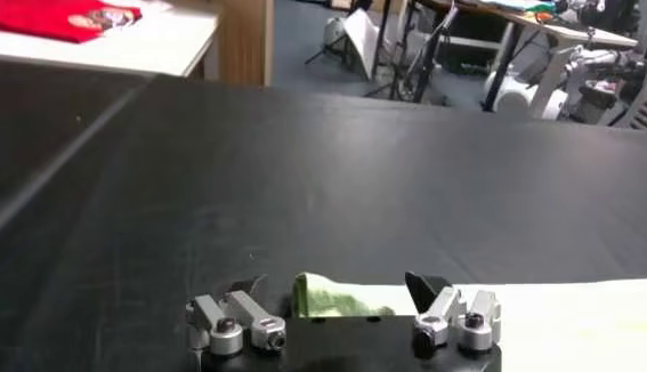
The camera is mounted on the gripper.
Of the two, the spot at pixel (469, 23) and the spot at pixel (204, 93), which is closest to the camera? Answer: spot at pixel (204, 93)
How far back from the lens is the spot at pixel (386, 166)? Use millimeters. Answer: 421
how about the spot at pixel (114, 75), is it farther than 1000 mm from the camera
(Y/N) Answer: N
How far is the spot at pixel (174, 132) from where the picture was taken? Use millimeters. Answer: 419
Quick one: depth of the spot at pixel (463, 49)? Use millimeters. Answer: 3708
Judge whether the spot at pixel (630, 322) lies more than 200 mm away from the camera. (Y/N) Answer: Y
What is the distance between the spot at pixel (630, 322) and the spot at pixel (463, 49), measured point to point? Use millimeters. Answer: 3903
